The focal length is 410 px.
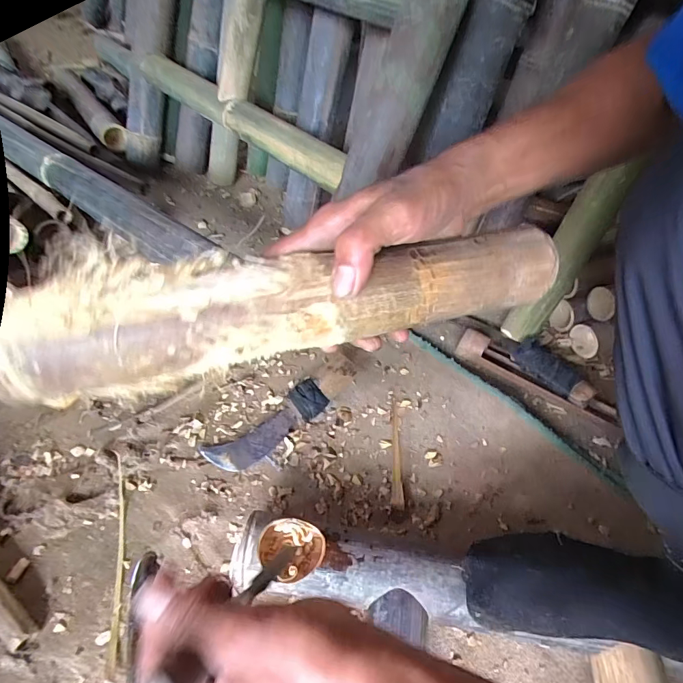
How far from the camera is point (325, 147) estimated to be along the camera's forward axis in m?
0.603

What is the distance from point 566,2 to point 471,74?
0.520 feet

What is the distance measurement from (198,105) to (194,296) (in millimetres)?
669

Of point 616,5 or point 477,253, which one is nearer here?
point 477,253

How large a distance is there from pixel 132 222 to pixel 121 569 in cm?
44.5

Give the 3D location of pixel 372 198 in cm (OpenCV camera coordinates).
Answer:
(2.0, -9.0, 25.8)

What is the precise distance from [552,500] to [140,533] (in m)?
0.516

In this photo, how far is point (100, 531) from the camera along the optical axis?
1.595ft

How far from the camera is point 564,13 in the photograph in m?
0.560

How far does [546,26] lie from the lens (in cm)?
56.8

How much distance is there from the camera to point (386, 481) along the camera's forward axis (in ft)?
1.783

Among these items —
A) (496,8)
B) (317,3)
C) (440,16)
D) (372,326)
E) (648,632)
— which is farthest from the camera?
(317,3)

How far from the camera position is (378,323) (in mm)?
269

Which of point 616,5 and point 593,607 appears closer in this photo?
point 593,607

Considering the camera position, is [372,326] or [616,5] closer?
[372,326]

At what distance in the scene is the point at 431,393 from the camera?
24.83 inches

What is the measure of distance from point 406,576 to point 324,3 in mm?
746

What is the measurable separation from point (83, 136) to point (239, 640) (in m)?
1.058

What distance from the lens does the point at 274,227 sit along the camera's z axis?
2.862 ft

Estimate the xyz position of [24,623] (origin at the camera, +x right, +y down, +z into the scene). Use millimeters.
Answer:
(-319, 284, 412)

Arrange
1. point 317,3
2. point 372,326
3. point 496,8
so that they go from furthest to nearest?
1. point 317,3
2. point 496,8
3. point 372,326

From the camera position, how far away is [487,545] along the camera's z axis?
0.430 metres

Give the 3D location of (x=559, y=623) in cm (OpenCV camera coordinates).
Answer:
(19.1, 24.8, 36.0)
